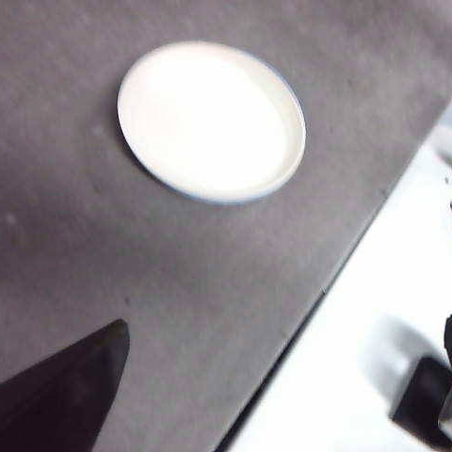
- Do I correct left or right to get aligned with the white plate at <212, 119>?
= left
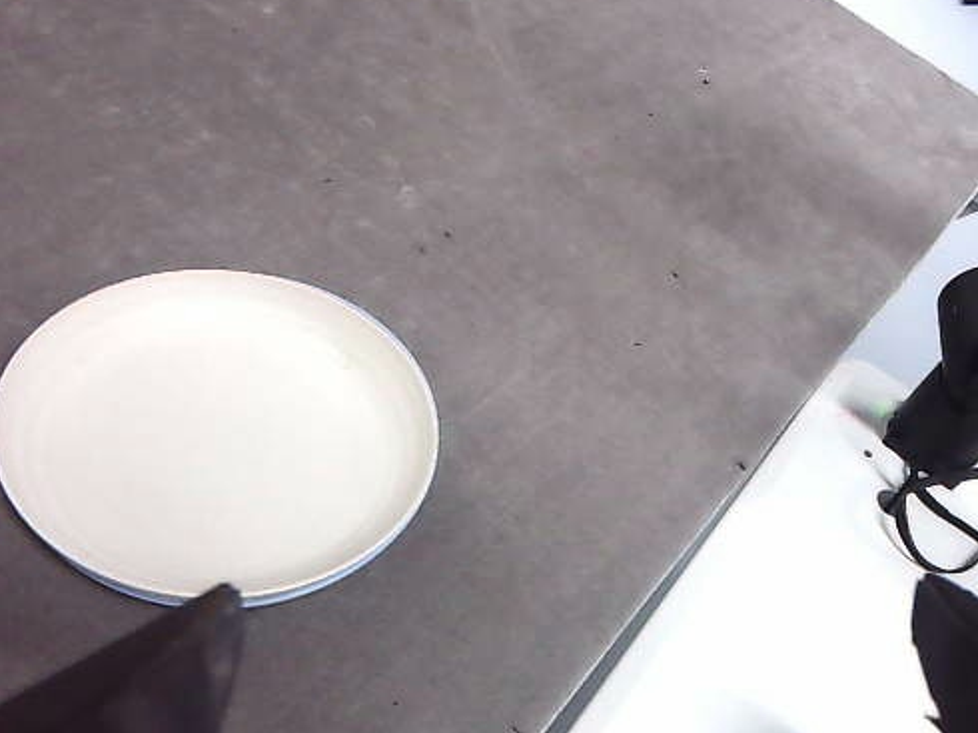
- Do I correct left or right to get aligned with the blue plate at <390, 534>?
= left
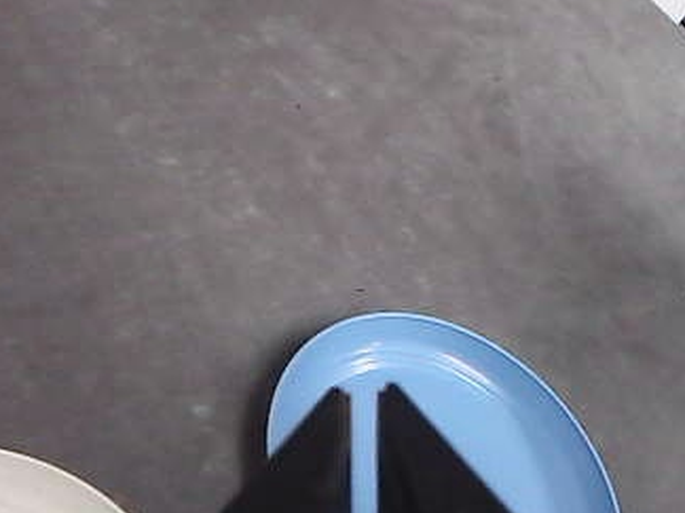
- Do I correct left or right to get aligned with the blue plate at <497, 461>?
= right
